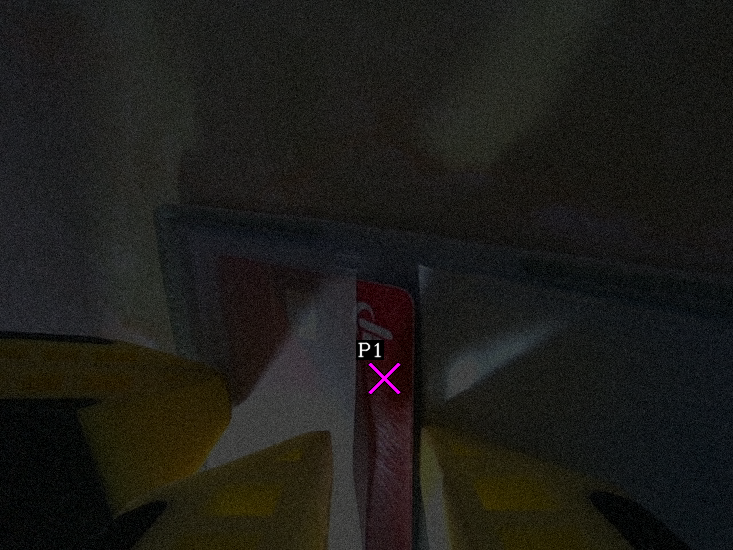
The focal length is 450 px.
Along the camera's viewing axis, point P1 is 9 centimeters out.
